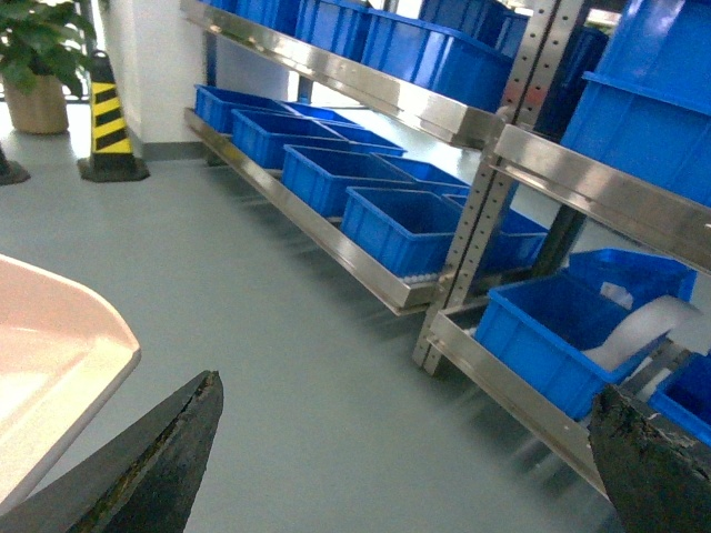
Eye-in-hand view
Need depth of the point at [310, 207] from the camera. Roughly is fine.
1766 mm.
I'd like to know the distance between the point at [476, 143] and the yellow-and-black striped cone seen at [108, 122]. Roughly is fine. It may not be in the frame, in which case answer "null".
2082 mm.
